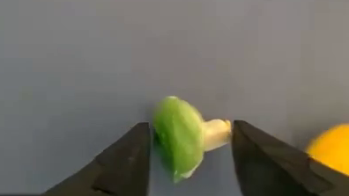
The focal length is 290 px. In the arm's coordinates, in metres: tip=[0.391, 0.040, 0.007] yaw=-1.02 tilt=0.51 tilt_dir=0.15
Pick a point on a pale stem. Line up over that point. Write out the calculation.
Pale stem: at (216, 135)
Where the gripper would land: (186, 137)
Offset right in the image ≈ 0.009 m
Offset up in the image ≈ 0.001 m
Image right, in the arm's axes = (cos(yaw), sin(yaw)) = (cos(-1.02), sin(-1.02)) = (0.523, -0.852)
Image up, in the arm's axes = (-sin(yaw), cos(yaw)) = (0.852, 0.523)
Move = offset right × image right + offset up × image up = 0.009 × (0.523, -0.852) + 0.001 × (0.852, 0.523) = (0.006, -0.007) m
Target = tip + move = (0.391, 0.040) + (0.006, -0.007) = (0.397, 0.033) m
Distance to move = √(0.006² + (-0.007)²) = 0.009 m
Lined up already (within 0.02 m)? 0.009 < 0.02, so yes
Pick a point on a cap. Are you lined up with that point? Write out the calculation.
Cap: at (164, 133)
Where the gripper would land: (186, 137)
Offset right in the image ≈ -0.011 m
Offset up in the image ≈ 0.002 m
Image right, in the arm's axes = (cos(yaw), sin(yaw)) = (cos(-1.02), sin(-1.02)) = (0.523, -0.852)
Image up, in the arm's axes = (-sin(yaw), cos(yaw)) = (0.852, 0.523)
Move = offset right × image right + offset up × image up = -0.011 × (0.523, -0.852) + 0.002 × (0.852, 0.523) = (-0.004, 0.010) m
Target = tip + move = (0.391, 0.040) + (-0.004, 0.010) = (0.387, 0.050) m
Distance to move = √((-0.004)² + 0.010²) = 0.011 m
Lined up (within 0.02 m)? 0.011 < 0.02, so yes
